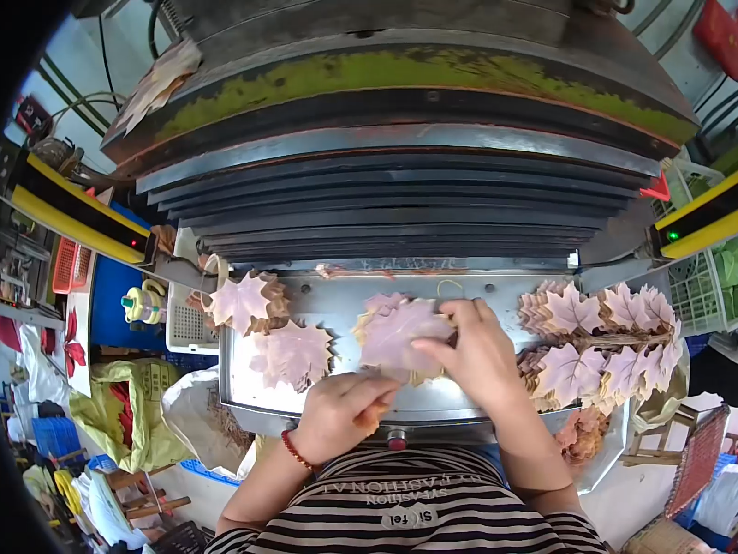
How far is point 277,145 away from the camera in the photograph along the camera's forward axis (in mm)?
177

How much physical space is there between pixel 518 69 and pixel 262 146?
0.169m

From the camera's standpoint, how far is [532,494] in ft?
0.744

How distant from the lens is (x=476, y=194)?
21.4 cm

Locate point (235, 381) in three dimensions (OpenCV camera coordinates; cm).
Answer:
(-20.8, 15.4, 37.6)

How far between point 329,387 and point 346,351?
94 mm

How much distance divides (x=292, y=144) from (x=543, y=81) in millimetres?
162

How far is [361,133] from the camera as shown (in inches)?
6.55

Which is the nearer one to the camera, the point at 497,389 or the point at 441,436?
the point at 497,389

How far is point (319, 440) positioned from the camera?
24.6 cm

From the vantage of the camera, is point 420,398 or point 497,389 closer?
point 497,389

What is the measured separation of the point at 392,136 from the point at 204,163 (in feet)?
0.498

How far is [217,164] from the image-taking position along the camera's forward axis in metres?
0.192

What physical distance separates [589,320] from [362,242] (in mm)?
296

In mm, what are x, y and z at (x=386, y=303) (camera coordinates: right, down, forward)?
(20, 31, 332)

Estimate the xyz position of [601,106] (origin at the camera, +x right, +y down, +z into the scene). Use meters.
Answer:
(0.136, -0.108, 0.105)

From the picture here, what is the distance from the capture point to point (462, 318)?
10.97 inches

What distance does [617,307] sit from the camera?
257 mm

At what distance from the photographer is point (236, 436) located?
0.614m

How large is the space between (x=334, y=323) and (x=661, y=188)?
0.558 metres
